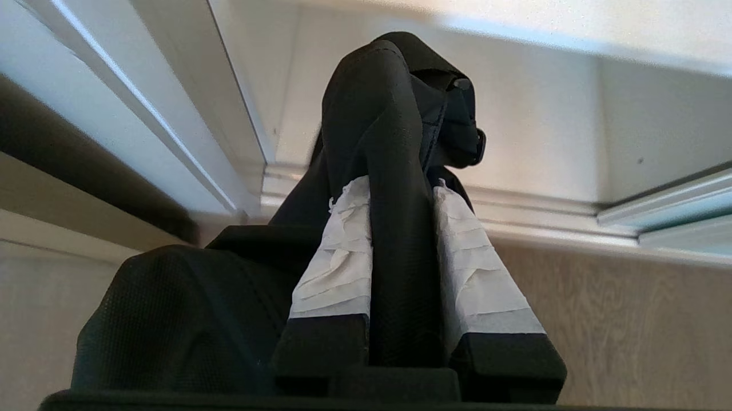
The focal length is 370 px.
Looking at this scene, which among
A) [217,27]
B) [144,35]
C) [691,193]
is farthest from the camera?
[691,193]

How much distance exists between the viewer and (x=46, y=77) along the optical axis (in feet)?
1.04

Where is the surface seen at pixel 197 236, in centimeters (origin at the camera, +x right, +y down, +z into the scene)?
(-34.6, 5.3, 76.3)

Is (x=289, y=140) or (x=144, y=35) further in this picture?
(x=289, y=140)

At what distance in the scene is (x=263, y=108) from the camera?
2.030 feet

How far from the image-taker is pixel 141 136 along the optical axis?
1.330 feet

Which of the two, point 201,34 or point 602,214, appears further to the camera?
point 602,214

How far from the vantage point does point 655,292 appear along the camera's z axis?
34.78 inches

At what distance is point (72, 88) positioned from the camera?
32.9cm

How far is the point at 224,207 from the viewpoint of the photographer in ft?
2.20

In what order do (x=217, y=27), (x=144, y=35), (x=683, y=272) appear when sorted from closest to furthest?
(x=144, y=35), (x=217, y=27), (x=683, y=272)

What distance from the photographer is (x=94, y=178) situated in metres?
0.52

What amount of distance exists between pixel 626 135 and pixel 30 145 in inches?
41.13

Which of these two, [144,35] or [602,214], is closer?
[144,35]

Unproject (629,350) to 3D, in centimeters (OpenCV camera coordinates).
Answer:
(60.1, 31.9, 83.9)

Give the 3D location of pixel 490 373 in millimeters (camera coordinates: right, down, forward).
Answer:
(24, 32, 72)

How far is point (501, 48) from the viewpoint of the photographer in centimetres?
91.1

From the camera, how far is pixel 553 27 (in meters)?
0.37

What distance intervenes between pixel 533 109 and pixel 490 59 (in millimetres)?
159

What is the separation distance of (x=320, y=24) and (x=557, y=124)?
0.60 metres

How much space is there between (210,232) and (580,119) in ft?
2.92

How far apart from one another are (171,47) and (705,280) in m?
1.21

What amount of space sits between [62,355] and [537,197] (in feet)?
3.28
